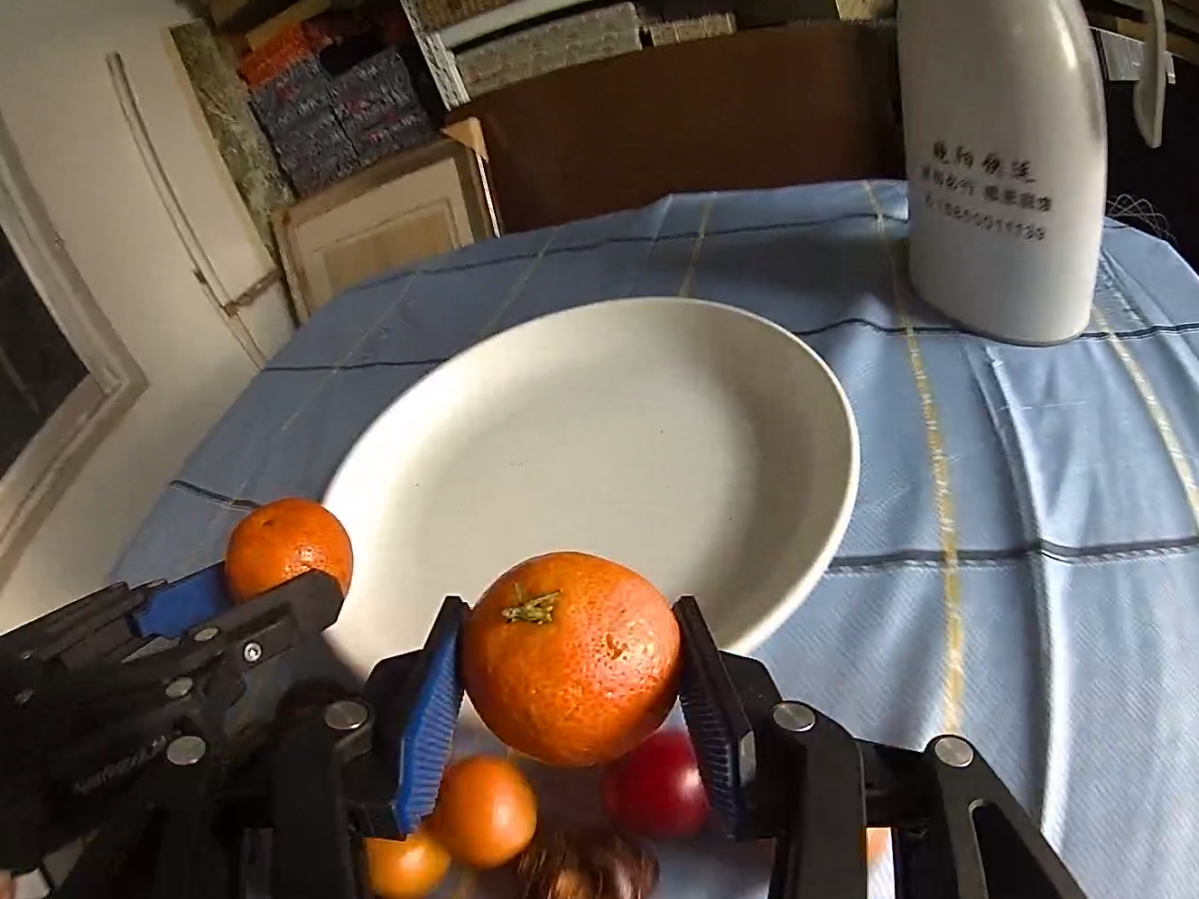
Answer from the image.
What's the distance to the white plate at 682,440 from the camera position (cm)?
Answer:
approx. 27.3 cm
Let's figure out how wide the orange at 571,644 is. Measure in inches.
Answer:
approx. 1.7 in
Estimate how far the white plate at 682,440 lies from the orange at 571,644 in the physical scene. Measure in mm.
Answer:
approx. 189 mm
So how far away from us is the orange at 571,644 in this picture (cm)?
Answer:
approx. 9.8 cm
